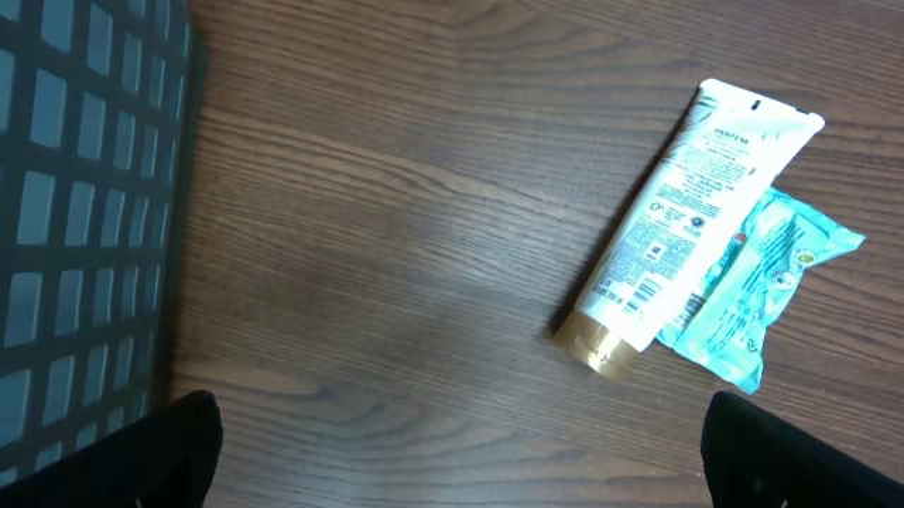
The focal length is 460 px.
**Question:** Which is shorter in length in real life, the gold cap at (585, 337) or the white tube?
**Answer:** The gold cap.

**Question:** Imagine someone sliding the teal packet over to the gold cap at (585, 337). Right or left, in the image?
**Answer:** Left.

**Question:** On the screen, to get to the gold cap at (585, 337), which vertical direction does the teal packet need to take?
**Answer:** Down.

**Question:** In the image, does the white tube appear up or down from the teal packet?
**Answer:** Up.

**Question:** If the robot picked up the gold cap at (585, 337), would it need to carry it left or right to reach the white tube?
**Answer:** Right.

